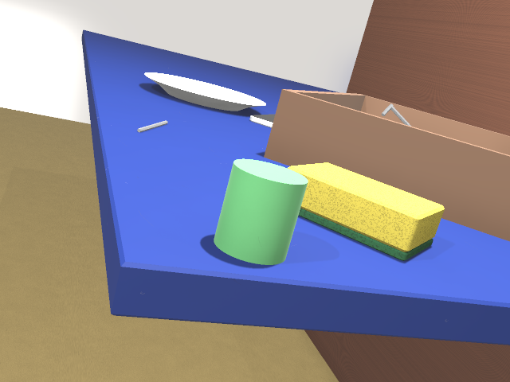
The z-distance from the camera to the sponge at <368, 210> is 39.5 centimeters.
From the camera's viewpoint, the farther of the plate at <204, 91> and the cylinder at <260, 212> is the plate.
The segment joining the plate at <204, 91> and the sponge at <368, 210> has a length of 64.8 centimeters.
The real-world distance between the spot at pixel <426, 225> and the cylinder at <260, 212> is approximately 15.3 centimeters.
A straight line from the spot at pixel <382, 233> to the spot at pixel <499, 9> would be 136.6 centimeters long.
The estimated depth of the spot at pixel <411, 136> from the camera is 54.4 centimeters.
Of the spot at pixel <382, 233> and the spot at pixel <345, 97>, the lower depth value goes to the spot at pixel <382, 233>.
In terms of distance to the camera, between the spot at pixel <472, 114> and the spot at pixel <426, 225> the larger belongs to the spot at pixel <472, 114>.
